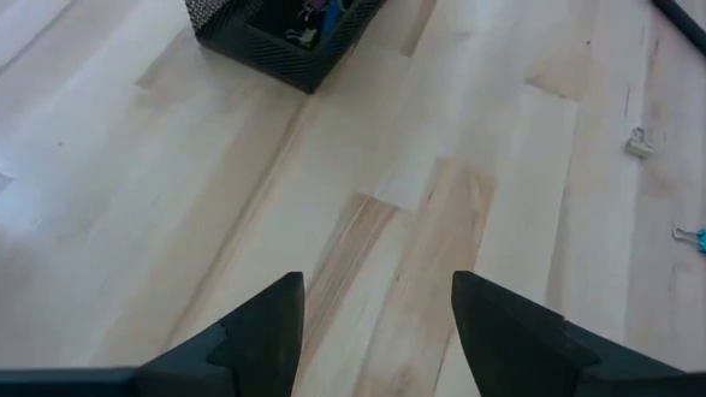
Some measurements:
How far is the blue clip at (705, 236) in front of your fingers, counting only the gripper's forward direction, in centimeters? About 13.1 cm, forward only.
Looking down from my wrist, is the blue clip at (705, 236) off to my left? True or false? False
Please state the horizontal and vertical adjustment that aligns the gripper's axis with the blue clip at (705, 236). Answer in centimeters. Move the gripper 21.9 cm right and 3.8 cm down.
